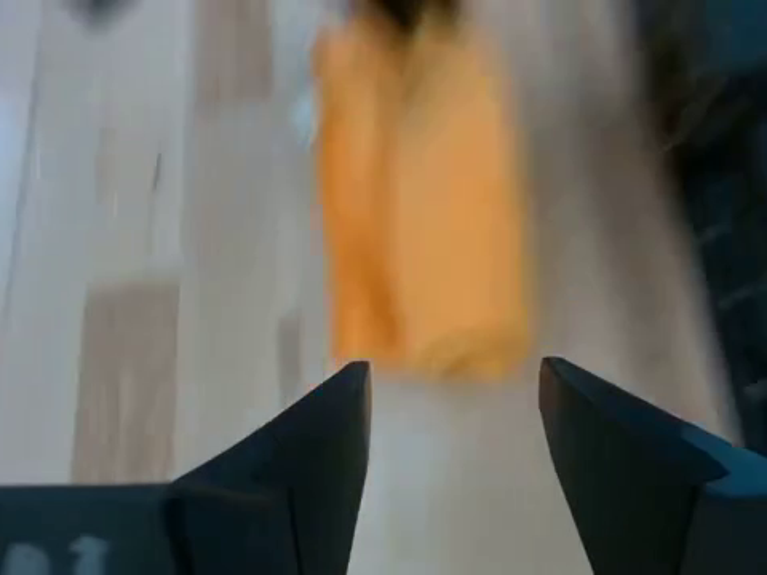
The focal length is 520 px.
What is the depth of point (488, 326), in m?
0.170
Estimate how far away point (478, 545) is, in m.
0.157
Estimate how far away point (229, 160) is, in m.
0.213
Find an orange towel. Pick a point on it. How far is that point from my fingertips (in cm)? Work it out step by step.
Where the fingertips would meet: pixel (452, 383), depth ≈ 11.0 cm
Orange towel: pixel (419, 168), depth ≈ 19.0 cm
Forward = object depth - fingertip depth = 19.0 - 11.0 = 8.0 cm
Right of the fingertips ≈ -0.4 cm
Down from the fingertips ≈ -6.5 cm
Straight-line distance = √(forward² + right² + down²) = √(8.0² + (-0.4)² + (-6.5)²) = 10.3 cm
